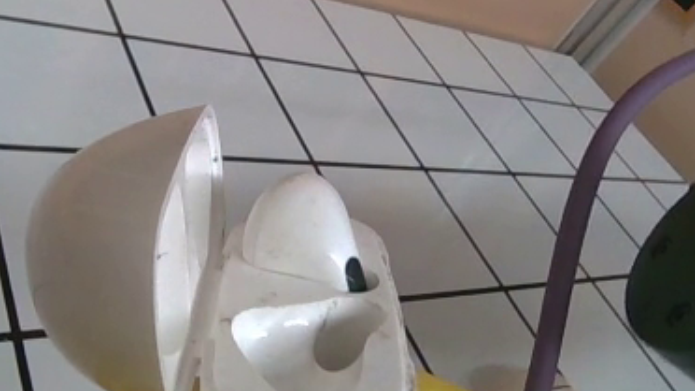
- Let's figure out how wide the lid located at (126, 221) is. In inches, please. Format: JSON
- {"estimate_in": 0.8}
